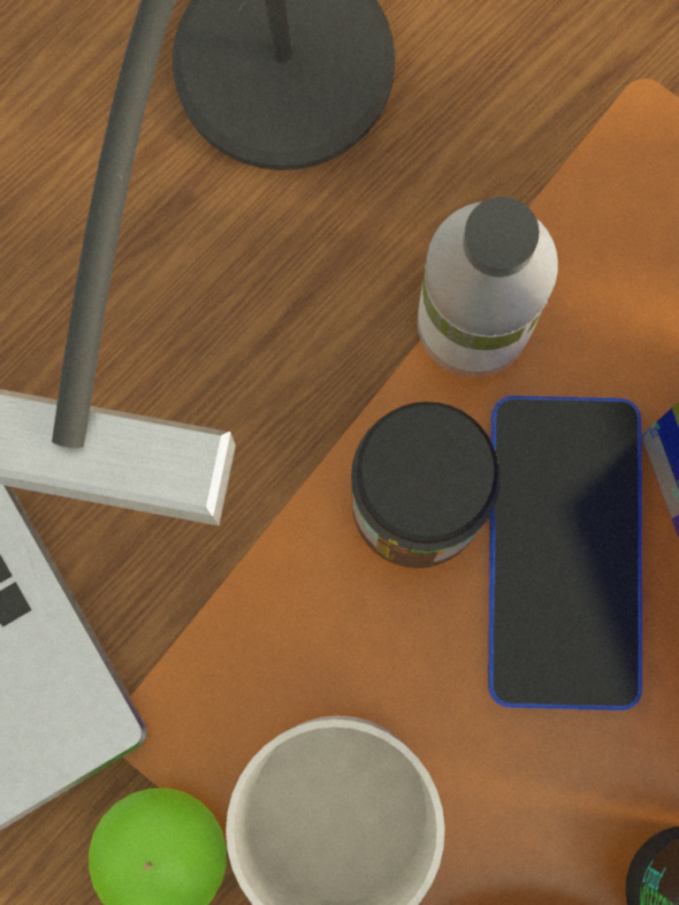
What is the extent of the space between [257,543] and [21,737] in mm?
145

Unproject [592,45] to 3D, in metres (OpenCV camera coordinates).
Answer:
(0.130, -0.208, 0.799)

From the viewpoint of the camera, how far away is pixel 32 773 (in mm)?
734

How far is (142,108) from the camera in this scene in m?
0.445

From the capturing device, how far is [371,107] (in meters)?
0.778

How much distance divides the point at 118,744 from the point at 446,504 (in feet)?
0.689

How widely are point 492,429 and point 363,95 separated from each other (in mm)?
178

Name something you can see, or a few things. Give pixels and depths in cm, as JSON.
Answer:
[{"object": "bottle", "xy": [484, 286], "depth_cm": 64.7}]

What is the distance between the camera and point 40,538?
0.758m

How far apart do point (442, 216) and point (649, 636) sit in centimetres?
23.2

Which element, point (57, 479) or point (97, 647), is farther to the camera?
point (97, 647)

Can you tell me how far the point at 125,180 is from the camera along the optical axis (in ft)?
1.449

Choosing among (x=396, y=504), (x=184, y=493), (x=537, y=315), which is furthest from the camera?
(x=537, y=315)

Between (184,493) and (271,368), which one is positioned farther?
(271,368)

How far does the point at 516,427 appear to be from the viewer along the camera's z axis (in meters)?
0.761

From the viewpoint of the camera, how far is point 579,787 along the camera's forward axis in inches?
29.23

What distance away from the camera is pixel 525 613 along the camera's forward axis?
2.450 ft

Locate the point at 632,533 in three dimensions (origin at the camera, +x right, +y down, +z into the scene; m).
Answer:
(0.141, 0.039, 0.752)
